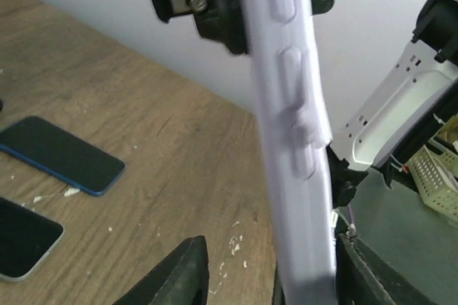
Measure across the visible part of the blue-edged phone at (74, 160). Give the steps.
Real span ≈ 15.0 cm
Edge pixels: (7, 127), (115, 181)
Apparent span = sqrt((115 - 7)^2 + (181 - 127)^2) = 121 px
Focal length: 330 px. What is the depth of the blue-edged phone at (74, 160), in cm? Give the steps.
Distance = focal length * real span / apparent span = 330 * 15.0 / 121 = 40.9 cm
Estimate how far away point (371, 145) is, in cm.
47.6
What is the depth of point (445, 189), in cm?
82.7
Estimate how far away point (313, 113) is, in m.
0.064
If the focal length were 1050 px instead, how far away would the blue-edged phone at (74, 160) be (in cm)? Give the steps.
Distance = focal length * real span / apparent span = 1050 * 15.0 / 121 = 130.2 cm
